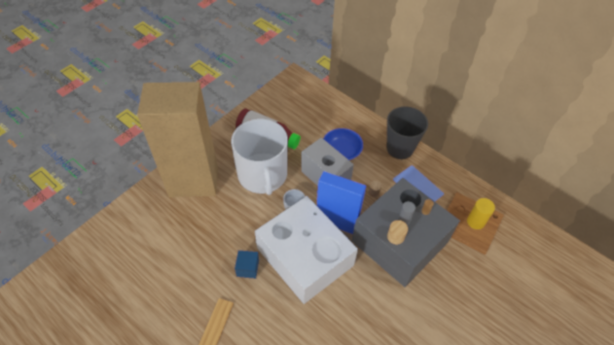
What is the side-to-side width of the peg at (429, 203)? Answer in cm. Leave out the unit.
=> 1.4
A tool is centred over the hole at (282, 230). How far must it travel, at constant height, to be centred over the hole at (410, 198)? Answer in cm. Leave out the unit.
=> 22.5
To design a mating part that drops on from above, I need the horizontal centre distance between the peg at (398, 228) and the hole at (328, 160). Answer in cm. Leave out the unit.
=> 19.5
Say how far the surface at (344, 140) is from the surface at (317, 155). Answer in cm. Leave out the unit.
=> 11.9
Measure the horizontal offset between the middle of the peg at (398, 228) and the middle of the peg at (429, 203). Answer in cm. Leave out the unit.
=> 7.3
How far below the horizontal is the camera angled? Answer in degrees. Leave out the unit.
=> 55
